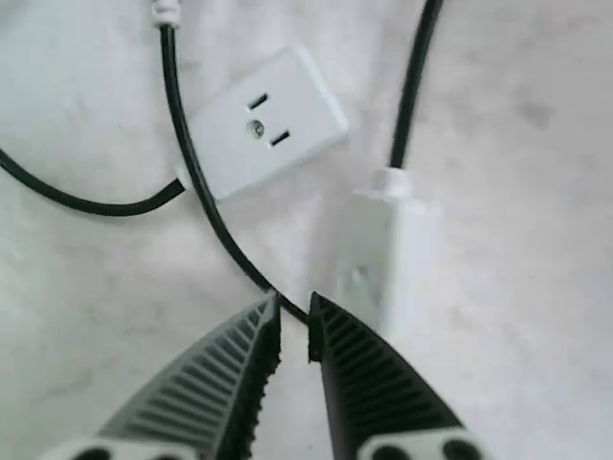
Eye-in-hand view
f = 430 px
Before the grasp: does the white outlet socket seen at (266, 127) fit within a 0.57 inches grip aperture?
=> No.
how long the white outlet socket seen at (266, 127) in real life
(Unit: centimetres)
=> Around 4 centimetres.
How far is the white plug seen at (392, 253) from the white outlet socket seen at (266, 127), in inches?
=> Around 2 inches.
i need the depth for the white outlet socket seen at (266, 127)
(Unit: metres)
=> Around 0.11 metres.
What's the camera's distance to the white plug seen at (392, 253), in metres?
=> Around 0.13 metres.
